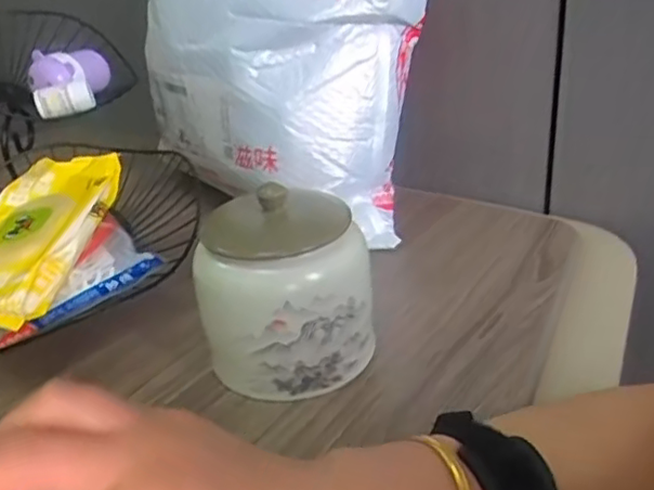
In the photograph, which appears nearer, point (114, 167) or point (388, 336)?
point (388, 336)

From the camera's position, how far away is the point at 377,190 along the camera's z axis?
0.654m

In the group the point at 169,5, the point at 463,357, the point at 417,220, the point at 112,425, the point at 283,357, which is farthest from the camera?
the point at 417,220

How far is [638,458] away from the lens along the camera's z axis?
0.978 ft

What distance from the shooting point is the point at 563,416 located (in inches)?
12.60

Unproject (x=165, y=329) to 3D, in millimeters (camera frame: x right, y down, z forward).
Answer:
(-125, 65, 506)

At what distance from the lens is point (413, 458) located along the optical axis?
29.2 centimetres

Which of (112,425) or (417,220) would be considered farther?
(417,220)

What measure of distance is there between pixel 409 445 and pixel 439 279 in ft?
0.932

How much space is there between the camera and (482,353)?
46.0 centimetres

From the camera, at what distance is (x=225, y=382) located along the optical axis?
44.6 centimetres

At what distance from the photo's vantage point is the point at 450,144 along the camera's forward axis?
830 mm

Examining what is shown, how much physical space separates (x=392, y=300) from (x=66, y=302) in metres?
0.250

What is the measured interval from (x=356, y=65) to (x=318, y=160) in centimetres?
9.0

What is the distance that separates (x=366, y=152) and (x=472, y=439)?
1.148 ft

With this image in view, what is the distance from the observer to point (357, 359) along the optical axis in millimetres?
445

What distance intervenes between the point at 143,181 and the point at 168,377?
12.65 inches

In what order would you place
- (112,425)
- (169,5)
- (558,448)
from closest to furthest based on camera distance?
(112,425)
(558,448)
(169,5)

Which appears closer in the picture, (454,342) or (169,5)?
(454,342)

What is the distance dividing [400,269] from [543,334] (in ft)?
0.452

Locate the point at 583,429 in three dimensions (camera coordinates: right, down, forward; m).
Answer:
(0.121, 0.087, 0.309)

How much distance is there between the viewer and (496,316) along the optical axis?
49.9 centimetres

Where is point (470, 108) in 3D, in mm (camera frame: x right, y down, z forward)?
(161, -153, 733)
